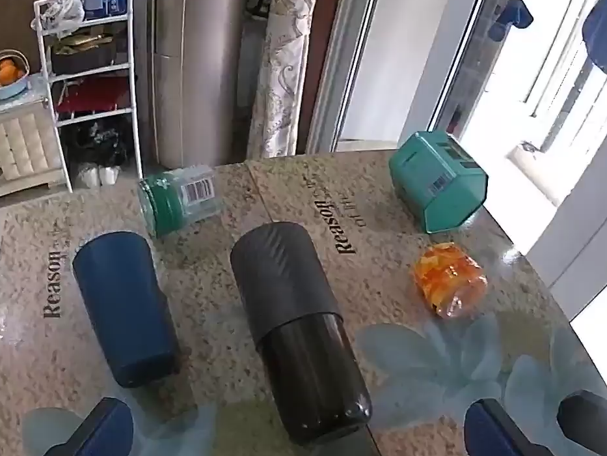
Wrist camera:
Supposing the image were spun a quarter turn twice, would the black tumbler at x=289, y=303 lie to the right or left of the green-lidded jar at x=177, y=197? -> Left.
Which horizontal direction in the camera image points from the black tumbler toward the green-lidded jar: right or left? -> Left.
Ranked by vertical place in the image, with rank 1 nearest the top edge, which of the green-lidded jar or the black tumbler has the higher-numbered rank? -> The black tumbler.
